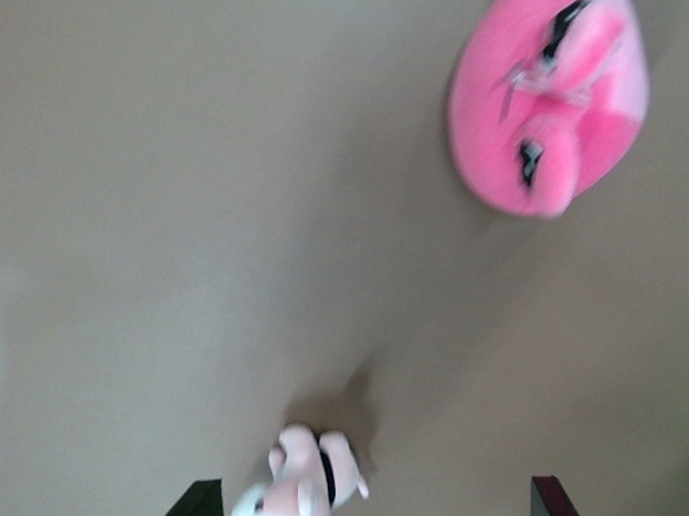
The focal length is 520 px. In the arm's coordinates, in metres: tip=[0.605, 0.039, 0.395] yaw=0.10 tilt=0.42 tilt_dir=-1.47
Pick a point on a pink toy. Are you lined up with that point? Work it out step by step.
Pink toy: at (550, 81)
Spot straight below the gripper: (395, 146)
Offset right in the image: about 0.101 m
Offset up in the image: about 0.082 m
Image right, in the arm's axes = (cos(yaw), sin(yaw)) = (cos(0.10), sin(0.10)) = (0.995, 0.100)
Image up, in the arm's axes = (-sin(yaw), cos(yaw)) = (-0.100, 0.995)
Move = offset right * image right + offset up * image up = 0.101 * (0.995, 0.100) + 0.082 * (-0.100, 0.995) = (0.092, 0.092) m
Goal = tip + move = (0.605, 0.039) + (0.092, 0.092) = (0.697, 0.131) m
Distance to move = sqrt(0.092^2 + 0.092^2) = 0.130 m
Lined up (within 0.02 m)? 0.130 >= 0.02, so no
